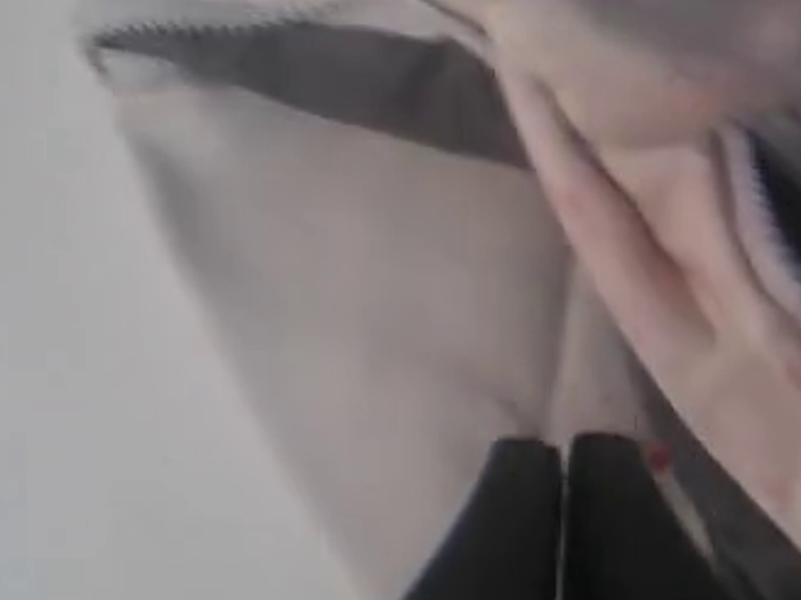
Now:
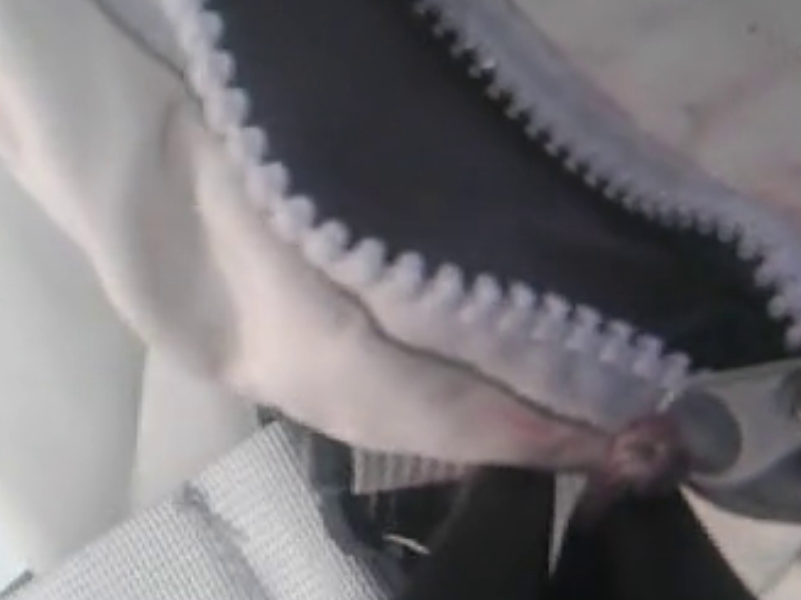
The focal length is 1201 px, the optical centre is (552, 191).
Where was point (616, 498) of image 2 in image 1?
on the gripper
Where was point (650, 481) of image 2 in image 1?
on the gripper
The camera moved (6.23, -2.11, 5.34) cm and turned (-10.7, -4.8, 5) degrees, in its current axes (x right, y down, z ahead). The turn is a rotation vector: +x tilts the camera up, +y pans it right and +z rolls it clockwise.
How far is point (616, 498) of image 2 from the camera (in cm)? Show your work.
In image 1: it moves with the camera, so can't triangulate
Depth by eye ≈ 10.1 cm
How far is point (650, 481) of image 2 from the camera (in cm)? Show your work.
In image 1: it moves with the camera, so can't triangulate
Depth by eye ≈ 10.4 cm
